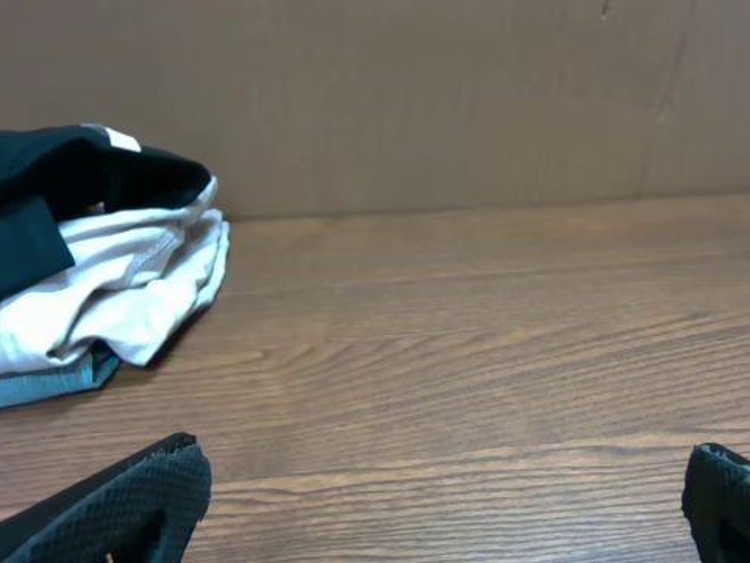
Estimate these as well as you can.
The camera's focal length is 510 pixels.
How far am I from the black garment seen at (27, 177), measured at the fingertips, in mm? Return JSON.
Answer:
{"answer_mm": 367}
